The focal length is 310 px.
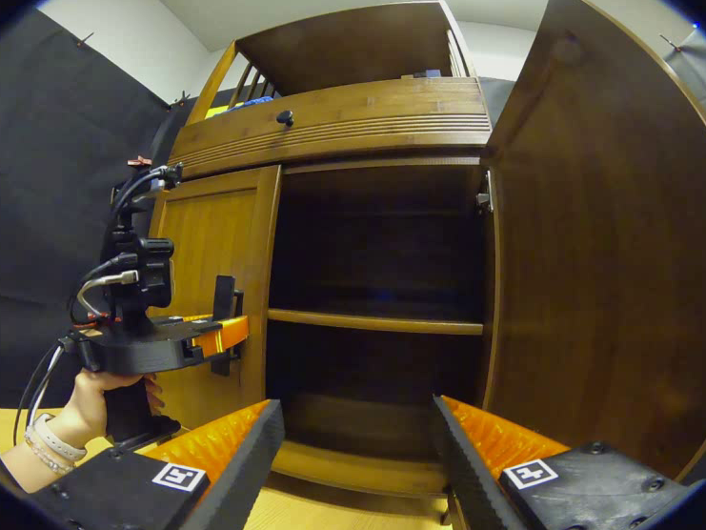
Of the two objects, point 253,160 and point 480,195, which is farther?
point 253,160

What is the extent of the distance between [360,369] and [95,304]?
37.80 inches

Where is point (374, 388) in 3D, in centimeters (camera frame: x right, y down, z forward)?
(5.1, 32.6, 65.5)

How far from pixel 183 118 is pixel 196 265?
42.75 inches

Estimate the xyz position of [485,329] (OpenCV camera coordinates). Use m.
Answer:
(0.142, 0.078, 0.297)

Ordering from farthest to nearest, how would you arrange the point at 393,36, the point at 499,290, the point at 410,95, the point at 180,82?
the point at 180,82
the point at 393,36
the point at 410,95
the point at 499,290

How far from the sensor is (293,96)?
0.429 meters

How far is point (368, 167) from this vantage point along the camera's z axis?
38.0 centimetres

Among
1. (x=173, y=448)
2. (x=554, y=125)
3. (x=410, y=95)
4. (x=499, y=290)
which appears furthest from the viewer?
(x=410, y=95)

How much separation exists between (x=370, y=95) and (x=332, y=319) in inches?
14.17

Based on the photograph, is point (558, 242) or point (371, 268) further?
point (371, 268)

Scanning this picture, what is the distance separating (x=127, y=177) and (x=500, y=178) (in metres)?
1.268

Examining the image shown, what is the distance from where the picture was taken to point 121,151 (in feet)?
2.828

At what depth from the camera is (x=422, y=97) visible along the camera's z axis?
35.7cm

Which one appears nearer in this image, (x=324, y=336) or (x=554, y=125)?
(x=554, y=125)

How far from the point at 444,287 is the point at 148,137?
1.334m

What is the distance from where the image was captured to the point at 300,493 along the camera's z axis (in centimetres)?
37.3

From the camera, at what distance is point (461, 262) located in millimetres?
651

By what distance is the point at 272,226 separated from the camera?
0.400 m

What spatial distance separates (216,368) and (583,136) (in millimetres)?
452

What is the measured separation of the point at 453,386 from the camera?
2.011 ft

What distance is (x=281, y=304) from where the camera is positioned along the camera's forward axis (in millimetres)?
429

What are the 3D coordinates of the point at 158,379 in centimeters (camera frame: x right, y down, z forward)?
(-35.1, 23.5, 43.0)
